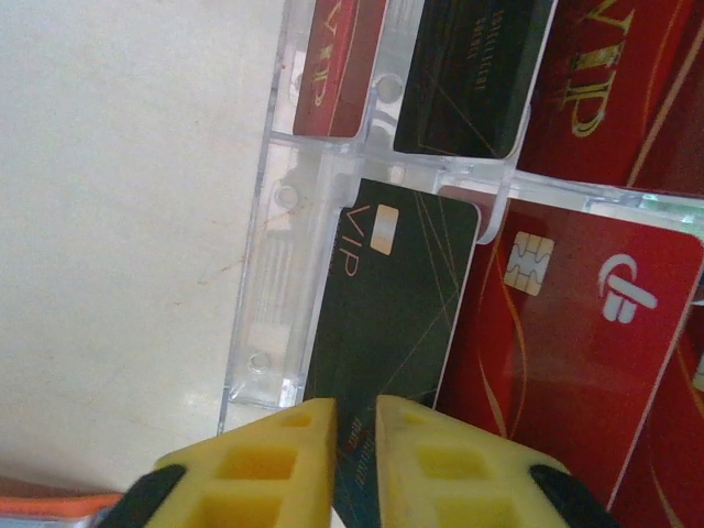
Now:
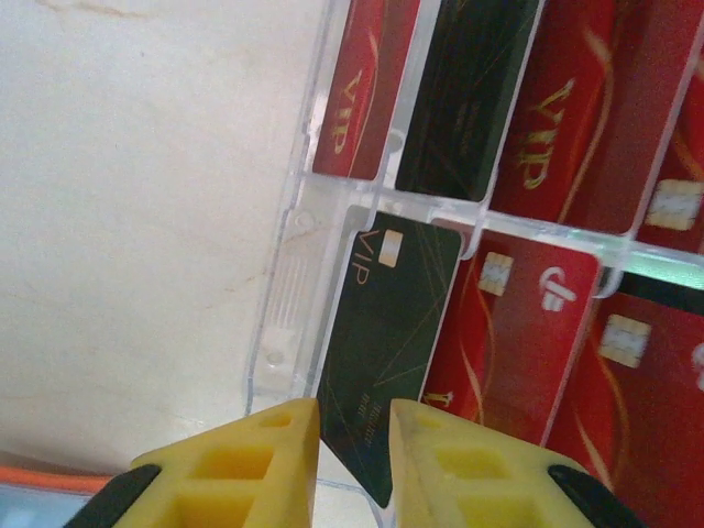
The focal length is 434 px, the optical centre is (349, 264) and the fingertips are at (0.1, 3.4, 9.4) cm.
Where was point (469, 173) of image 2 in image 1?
[490, 120]
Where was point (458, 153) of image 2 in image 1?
[474, 92]
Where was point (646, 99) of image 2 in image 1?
out of view
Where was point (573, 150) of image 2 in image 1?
[651, 70]
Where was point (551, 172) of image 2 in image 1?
[614, 108]
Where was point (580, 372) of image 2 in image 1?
[659, 414]
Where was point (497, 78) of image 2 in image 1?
out of view
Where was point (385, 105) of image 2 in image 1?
[368, 35]
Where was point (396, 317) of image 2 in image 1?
[395, 320]
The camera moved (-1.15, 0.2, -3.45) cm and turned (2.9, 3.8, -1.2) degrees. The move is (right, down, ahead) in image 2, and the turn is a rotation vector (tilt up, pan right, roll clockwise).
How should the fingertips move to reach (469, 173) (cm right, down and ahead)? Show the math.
In image 1: (490, 120)
Lens distortion: small
Corrected for the turn = (490, 120) rotated by (-2.9, -3.8, 1.2) degrees = (460, 149)
Disparity in y = 149 − 173 = -24 px
Pixels from centre = 149 − 264 = -115 px
Depth = (focal length × move down − pixels from centre × move ahead) ÷ disparity = (434 × 0.2 − (-115) × (-3.45)) ÷ (-24) = (86.8 − 396.75) ÷ (-24) = -309.95 ÷ (-24) = 12.9 cm
Right of the camera = (x − centre x) × depth ÷ focal length = (469 − 349) × 12.9 ÷ 434 = 3.6 cm
Down from the camera = (y − centre y) × depth ÷ focal length = (173 − 264) × 12.9 ÷ 434 = -2.7 cm
Offset = (right, down, depth) − fingertips = (3.6, -2.7, 12.9) − (0.1, 3.4, 9.4) = (3.5, -6.1, 3.5) cm
Between the fingers? no
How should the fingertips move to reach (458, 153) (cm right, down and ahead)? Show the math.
In image 1: (474, 92)
Lens distortion: small
Corrected for the turn = (474, 92) rotated by (-2.9, -3.8, 1.2) degrees = (445, 122)
Disparity in y = 122 − 153 = -31 px
Pixels from centre = 122 − 264 = -142 px
Depth = (focal length × move down − pixels from centre × move ahead) ÷ disparity = (434 × 0.2 − (-142) × (-3.45)) ÷ (-31) = (86.8 − 489.9) ÷ (-31) = -403.1 ÷ (-31) = 13.0 cm
Right of the camera = (x − centre x) × depth ÷ focal length = (458 − 349) × 13.0 ÷ 434 = 3.3 cm
Down from the camera = (y − centre y) × depth ÷ focal length = (153 − 264) × 13.0 ÷ 434 = -3.3 cm
Offset = (right, down, depth) − fingertips = (3.3, -3.3, 13.0) − (0.1, 3.4, 9.4) = (3.2, -6.7, 3.6) cm
Between the fingers? no
